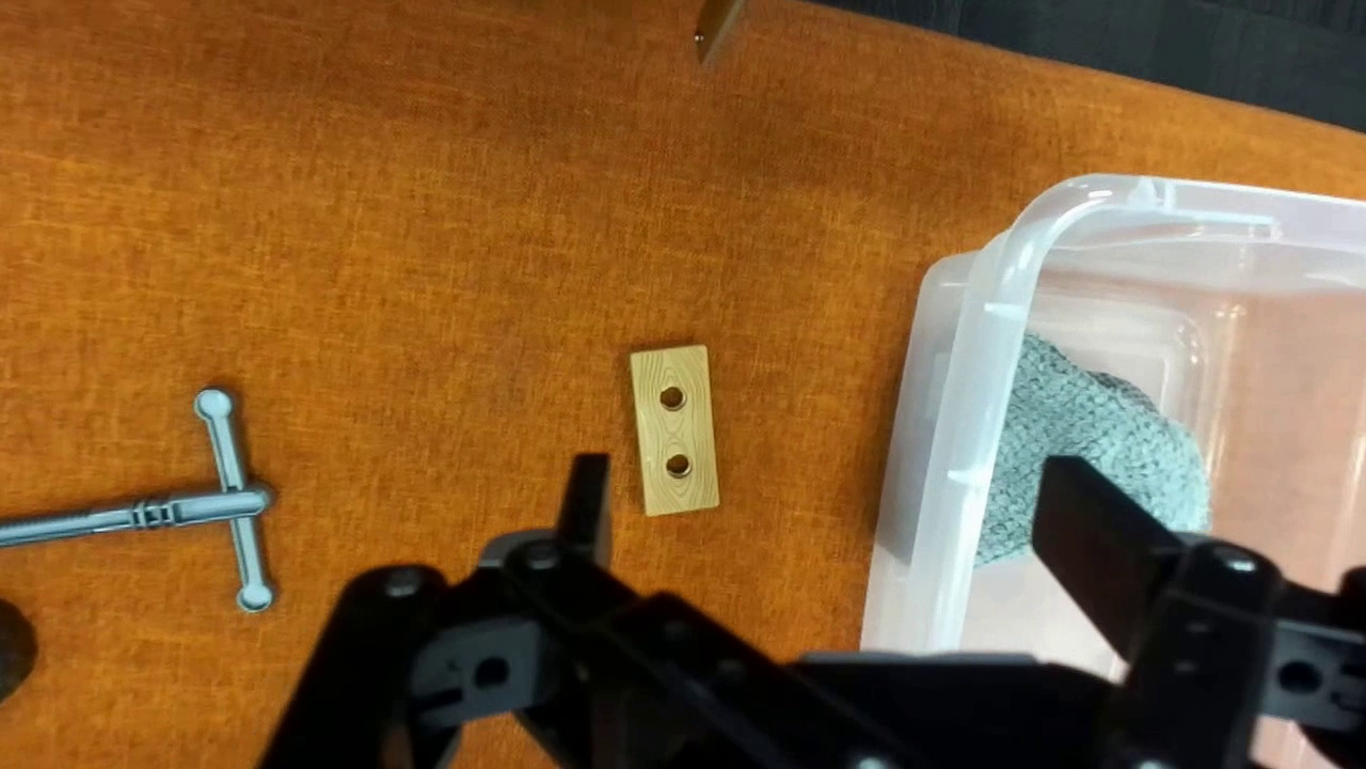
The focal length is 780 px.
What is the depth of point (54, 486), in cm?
37.9
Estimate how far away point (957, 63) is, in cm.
42.6
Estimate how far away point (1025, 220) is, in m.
0.287
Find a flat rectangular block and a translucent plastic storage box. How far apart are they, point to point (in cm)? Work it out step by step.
Flat rectangular block: at (674, 433), depth ≈ 41.6 cm
Translucent plastic storage box: at (974, 438), depth ≈ 29.9 cm
Offset across the image ≈ 11.6 cm
Depth offset = 41.6 - 29.9 = 11.7 cm
Total distance = sqrt(offset across the image^2 + depth offset^2) = sqrt(11.6^2 + 11.7^2) = 16.5 cm
